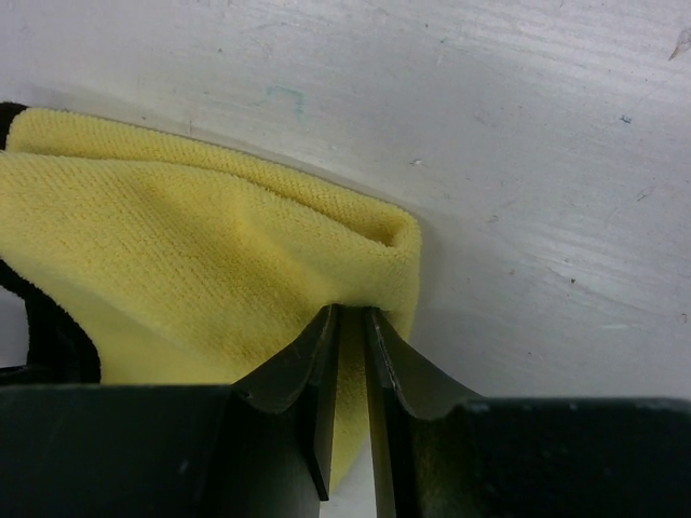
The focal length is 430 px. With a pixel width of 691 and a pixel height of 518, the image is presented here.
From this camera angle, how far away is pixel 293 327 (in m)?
0.150

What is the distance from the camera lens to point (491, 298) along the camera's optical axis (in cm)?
14.2

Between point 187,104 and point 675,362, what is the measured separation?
18.2cm

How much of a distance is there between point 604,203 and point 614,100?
28 millimetres

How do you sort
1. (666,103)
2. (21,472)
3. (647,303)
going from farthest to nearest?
(647,303)
(666,103)
(21,472)

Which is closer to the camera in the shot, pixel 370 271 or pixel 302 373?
pixel 302 373

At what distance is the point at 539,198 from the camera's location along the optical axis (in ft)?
0.416

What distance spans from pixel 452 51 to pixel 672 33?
53 mm

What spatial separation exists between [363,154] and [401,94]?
21mm

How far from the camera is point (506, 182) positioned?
127mm

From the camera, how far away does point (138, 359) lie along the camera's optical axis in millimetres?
173

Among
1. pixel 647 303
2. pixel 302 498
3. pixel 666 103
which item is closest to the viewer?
pixel 302 498

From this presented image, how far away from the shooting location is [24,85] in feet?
0.510

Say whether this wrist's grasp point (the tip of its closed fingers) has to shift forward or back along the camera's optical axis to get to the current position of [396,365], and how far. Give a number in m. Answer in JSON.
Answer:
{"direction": "back", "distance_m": 0.057}

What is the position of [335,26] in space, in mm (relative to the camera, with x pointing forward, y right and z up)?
(123, -6, 70)

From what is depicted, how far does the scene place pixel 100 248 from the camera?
135 mm

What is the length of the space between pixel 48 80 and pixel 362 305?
0.460 ft

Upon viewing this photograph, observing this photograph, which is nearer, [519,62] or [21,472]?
[21,472]

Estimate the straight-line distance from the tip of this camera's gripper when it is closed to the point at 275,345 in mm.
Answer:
29

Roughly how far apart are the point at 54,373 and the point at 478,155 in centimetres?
19.0

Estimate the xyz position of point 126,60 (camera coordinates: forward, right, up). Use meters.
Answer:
(0.142, -0.077, 0.069)

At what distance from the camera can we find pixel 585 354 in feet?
0.465

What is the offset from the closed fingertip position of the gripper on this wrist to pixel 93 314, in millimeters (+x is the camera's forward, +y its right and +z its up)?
(8, -96, 0)

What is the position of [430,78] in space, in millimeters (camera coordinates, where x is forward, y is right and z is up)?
(122, 22, 54)

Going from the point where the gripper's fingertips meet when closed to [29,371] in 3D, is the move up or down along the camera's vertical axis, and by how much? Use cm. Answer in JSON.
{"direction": "down", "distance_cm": 2.4}

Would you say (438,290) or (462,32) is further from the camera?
(438,290)

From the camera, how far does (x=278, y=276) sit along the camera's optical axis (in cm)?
14.5
